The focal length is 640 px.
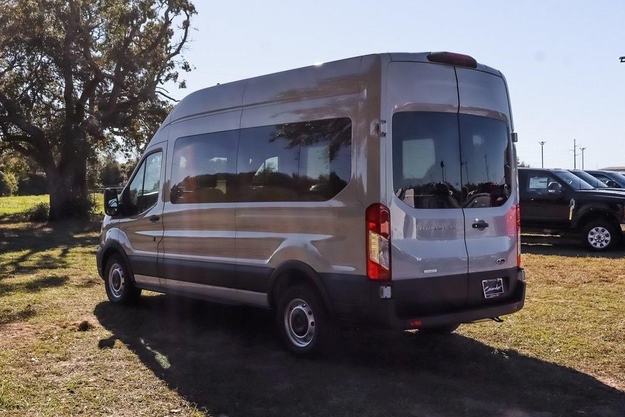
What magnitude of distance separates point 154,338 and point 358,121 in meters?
3.30

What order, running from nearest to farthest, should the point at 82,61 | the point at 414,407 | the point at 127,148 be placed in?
the point at 414,407, the point at 82,61, the point at 127,148

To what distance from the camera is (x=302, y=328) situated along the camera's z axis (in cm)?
603

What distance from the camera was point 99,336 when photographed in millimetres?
6952

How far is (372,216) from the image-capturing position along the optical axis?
208 inches

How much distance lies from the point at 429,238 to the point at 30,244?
14674 millimetres

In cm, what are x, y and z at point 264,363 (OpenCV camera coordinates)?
(-45, 143, 592)

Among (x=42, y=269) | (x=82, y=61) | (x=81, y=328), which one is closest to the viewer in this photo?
(x=81, y=328)

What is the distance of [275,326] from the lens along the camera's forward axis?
7469 mm

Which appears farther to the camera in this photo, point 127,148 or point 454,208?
point 127,148

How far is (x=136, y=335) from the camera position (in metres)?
7.04

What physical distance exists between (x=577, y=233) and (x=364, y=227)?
10777 millimetres

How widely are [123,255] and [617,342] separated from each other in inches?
239

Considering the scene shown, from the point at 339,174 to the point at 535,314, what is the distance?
12.1 ft

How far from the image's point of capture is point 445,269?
18.2 ft

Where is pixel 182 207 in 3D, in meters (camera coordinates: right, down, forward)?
(-1.52, -0.01, 7.51)

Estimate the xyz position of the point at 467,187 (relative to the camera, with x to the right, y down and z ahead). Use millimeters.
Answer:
(1415, -190, 5847)

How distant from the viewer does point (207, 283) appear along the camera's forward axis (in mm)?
7191

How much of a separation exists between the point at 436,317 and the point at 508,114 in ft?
7.30

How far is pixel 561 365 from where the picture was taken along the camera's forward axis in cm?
578

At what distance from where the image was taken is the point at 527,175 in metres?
15.6

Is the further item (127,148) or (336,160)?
(127,148)

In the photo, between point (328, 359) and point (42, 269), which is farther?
point (42, 269)
